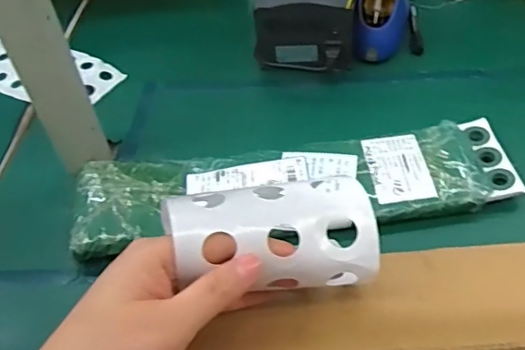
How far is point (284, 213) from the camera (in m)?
0.280
